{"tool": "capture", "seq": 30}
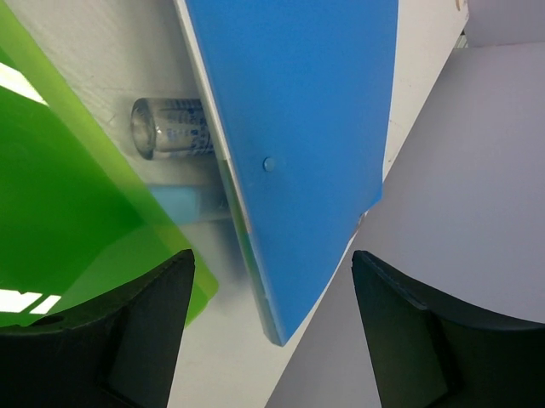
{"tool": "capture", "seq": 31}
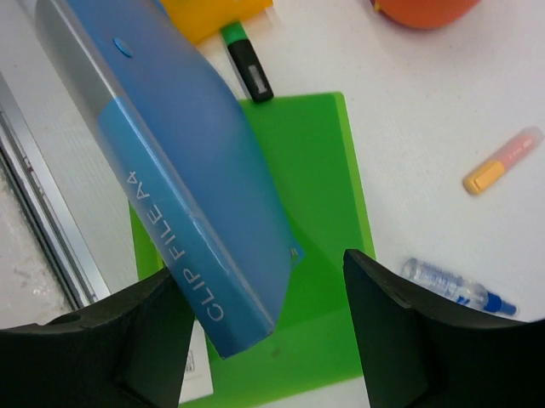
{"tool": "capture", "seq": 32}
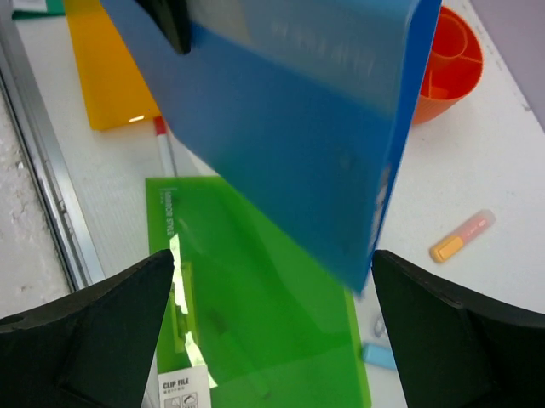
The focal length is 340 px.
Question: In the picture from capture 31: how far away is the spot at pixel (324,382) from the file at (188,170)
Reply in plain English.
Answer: From the file at (188,170) to the spot at pixel (324,382) it is 31.2 centimetres.

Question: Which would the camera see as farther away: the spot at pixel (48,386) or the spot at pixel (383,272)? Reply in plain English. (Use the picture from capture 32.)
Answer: Of the spot at pixel (48,386) and the spot at pixel (383,272), the more distant from the viewpoint is the spot at pixel (383,272).

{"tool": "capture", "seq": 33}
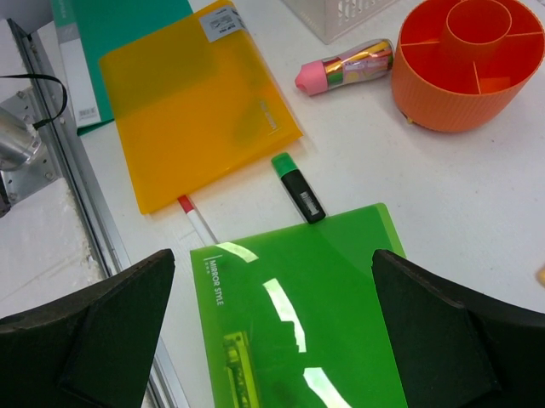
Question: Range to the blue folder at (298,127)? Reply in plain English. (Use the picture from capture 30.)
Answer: The blue folder at (298,127) appears at a camera distance of 20.0 centimetres.

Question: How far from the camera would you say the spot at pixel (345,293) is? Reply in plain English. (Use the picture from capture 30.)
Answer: Seen from the camera, the spot at pixel (345,293) lies at a depth of 38.9 centimetres.

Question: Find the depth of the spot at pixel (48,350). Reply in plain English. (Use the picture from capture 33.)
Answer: The spot at pixel (48,350) lies at roughly 6.7 centimetres from the camera.

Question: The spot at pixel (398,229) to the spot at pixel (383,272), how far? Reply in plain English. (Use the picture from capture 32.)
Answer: The spot at pixel (398,229) and the spot at pixel (383,272) are 35.6 centimetres apart.

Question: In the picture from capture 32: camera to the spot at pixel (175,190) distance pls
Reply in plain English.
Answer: The spot at pixel (175,190) lies at roughly 42.1 centimetres from the camera.

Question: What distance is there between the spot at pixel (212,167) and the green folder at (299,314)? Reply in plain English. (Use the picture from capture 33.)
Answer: The real-world distance between the spot at pixel (212,167) and the green folder at (299,314) is approximately 21.5 centimetres.

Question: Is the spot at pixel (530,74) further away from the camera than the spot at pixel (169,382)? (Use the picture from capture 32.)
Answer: yes

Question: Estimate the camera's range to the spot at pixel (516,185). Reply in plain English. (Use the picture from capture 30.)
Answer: The camera is separated from the spot at pixel (516,185) by 35.4 centimetres.

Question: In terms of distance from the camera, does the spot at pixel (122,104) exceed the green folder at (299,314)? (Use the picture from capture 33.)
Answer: yes

